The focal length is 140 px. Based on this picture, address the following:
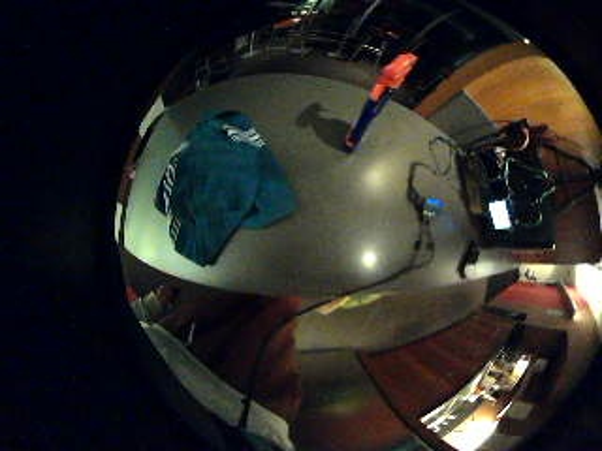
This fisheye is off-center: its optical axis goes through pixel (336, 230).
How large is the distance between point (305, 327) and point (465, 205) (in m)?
1.51

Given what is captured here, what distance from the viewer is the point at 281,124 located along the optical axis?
28.7 centimetres

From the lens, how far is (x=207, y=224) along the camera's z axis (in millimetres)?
224

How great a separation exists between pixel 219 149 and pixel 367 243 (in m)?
0.40

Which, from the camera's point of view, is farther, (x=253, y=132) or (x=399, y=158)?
(x=399, y=158)

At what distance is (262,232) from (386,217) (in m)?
0.29

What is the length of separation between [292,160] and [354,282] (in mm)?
315

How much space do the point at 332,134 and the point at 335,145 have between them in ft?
0.12

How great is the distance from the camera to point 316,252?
0.30 meters

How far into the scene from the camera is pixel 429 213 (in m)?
0.36

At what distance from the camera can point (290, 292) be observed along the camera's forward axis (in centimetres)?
28.6

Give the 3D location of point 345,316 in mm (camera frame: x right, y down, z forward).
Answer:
(81, 835, 1243)

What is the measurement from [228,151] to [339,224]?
29.4cm

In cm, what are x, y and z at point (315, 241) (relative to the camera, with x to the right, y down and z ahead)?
(-4.6, 2.3, 30.2)

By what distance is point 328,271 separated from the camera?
12.03 inches

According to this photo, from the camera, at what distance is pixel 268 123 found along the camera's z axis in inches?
11.00

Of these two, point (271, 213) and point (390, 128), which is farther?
point (390, 128)

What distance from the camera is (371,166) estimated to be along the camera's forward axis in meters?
0.34

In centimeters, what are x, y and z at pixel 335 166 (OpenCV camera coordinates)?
(-0.2, -15.1, 31.8)

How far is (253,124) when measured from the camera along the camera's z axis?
26.9 centimetres
